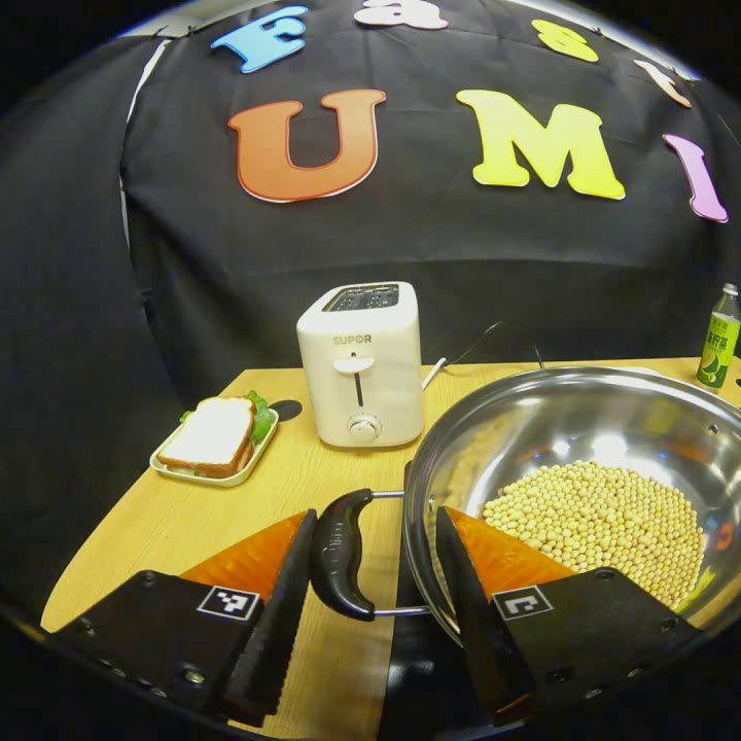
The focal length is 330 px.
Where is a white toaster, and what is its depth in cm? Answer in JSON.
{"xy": [358, 330], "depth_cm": 32.7}
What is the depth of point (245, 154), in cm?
48.0
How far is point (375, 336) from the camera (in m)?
0.331
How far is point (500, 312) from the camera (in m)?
0.636
